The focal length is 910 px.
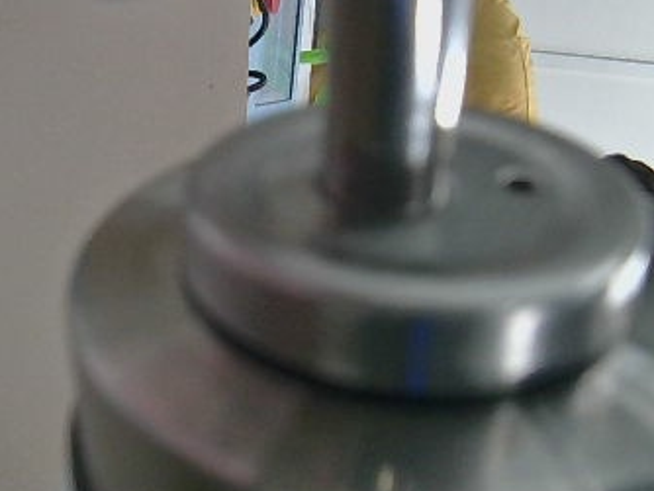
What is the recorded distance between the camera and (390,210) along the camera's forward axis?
5.85 inches

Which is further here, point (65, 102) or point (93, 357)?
point (65, 102)

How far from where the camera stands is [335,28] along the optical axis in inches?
5.31

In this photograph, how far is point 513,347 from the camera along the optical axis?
0.14 metres

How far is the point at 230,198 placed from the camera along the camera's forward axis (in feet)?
0.50

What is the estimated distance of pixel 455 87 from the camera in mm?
141

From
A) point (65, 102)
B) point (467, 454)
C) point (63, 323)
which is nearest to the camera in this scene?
point (467, 454)

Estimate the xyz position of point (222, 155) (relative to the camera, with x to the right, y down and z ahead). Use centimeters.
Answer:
(-1.9, -1.6, 16.4)

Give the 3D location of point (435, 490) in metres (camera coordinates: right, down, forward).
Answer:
(0.015, 0.034, 0.130)

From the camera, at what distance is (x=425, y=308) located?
0.14 m

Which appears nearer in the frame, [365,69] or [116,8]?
[365,69]

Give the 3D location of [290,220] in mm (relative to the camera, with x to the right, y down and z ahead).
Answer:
(-6, -4, 147)

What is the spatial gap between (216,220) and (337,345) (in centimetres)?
3.0

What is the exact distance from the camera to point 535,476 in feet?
0.44

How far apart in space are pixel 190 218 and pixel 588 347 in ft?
0.22

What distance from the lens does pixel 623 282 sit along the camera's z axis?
15.0 centimetres

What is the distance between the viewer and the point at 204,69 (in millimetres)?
524

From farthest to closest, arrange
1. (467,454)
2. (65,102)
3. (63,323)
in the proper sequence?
(63,323), (65,102), (467,454)

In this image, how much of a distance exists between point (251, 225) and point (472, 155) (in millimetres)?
49

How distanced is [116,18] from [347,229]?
0.933 ft

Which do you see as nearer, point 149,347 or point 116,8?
point 149,347

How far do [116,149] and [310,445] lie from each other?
309 mm

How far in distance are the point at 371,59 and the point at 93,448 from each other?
0.08 m
